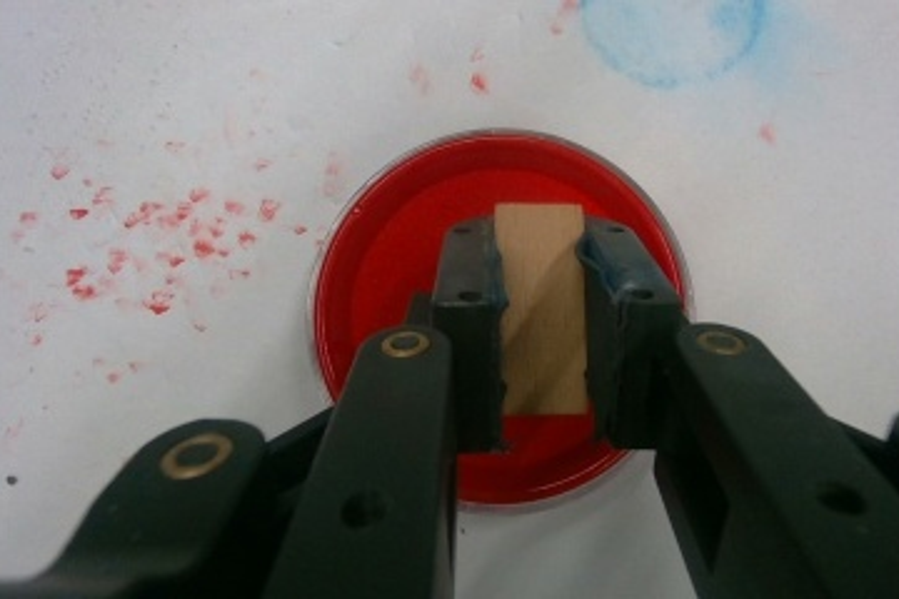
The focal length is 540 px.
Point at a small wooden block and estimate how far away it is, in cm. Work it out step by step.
Location: (538, 228)
Edges: (539, 205), (542, 412)
Size in pixels = sqrt((542 - 539)^2 + (412 - 205)^2) = 207 px
Physical size: about 3.8 cm
Distance from the camera = focal length * physical size / size in pixels = 540 * 3.8 / 207 = 9.9 cm
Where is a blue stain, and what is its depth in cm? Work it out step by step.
Location: (673, 43)
Edges: (593, 44), (752, 44)
Size in pixels = 752 - 593 = 159 px
Physical size: about 4.0 cm
Distance from the camera = focal length * physical size / size in pixels = 540 * 4.0 / 159 = 13.6 cm
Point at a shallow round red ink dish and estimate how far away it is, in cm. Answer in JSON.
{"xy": [478, 168], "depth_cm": 11.7}
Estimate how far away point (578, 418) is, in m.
0.10
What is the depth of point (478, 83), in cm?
13.2
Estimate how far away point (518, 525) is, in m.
0.12
